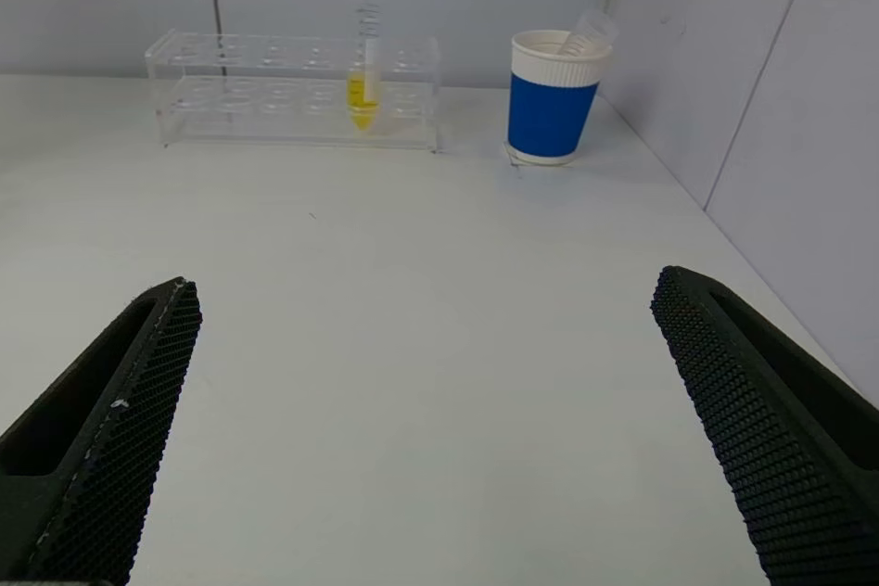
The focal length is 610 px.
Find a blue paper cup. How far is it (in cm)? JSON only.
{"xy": [554, 78], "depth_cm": 45.4}
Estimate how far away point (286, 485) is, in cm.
25.2
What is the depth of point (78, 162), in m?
0.484
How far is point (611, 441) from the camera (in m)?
0.276
